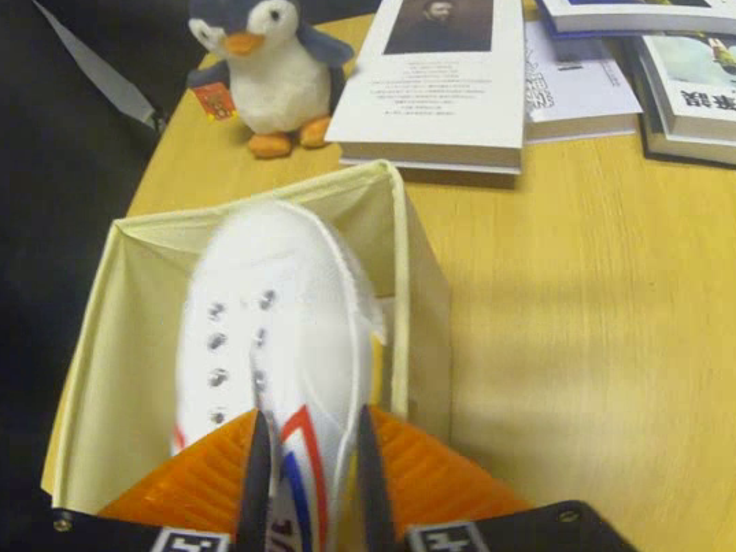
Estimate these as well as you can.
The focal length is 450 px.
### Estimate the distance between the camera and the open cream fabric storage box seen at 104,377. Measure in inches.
9.7

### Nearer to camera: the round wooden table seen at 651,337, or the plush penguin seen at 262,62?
round wooden table

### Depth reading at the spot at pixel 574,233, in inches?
13.4

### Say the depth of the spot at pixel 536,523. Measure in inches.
2.8

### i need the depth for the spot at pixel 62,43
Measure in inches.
25.5

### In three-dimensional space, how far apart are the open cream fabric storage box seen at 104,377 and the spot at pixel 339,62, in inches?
14.7

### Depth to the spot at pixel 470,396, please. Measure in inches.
12.7

